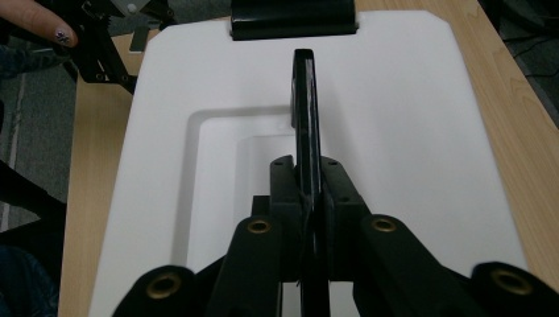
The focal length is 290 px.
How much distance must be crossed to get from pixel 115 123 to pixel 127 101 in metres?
0.036

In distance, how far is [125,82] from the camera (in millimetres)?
265

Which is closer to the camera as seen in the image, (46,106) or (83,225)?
(83,225)

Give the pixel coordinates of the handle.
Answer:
(303, 112)

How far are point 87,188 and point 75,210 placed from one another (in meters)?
0.028

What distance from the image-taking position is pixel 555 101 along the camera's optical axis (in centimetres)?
105.1

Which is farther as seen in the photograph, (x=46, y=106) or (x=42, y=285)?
(x=46, y=106)

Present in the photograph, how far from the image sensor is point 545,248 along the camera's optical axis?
0.983ft

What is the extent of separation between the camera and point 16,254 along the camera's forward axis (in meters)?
0.384

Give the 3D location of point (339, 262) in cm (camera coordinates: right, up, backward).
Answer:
(1.6, -2.7, -7.5)

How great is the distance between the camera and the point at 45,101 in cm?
121.6

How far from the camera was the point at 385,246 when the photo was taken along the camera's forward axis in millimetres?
61

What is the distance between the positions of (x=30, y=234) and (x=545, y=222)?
2.255 feet

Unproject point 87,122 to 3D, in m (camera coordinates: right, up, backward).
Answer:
(-0.257, 0.048, -0.382)

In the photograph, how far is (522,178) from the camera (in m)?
0.327

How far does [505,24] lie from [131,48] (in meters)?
1.446

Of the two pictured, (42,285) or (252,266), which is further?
(42,285)

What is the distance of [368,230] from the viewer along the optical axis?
0.066 m
